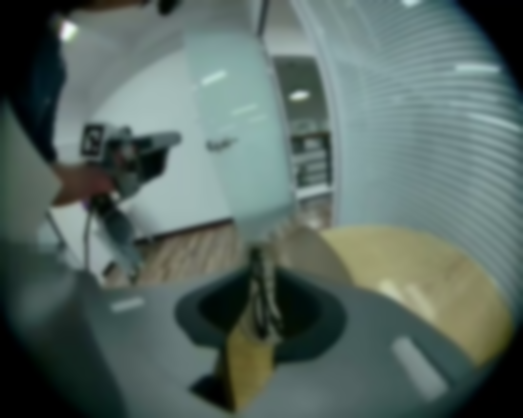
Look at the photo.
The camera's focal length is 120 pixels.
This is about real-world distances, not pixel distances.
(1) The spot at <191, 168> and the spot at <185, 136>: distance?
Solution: 0.39 m
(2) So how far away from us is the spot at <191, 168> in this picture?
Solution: 1.40 m
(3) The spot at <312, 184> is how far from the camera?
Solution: 2.06 m
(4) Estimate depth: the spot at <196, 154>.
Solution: 1.34 m
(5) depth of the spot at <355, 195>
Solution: 0.50 m
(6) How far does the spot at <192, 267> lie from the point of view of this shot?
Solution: 1.16 m
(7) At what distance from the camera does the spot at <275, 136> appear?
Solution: 1.21 m
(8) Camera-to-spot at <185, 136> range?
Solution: 1.22 m
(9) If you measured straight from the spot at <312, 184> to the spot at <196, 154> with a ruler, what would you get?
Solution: 1.86 m
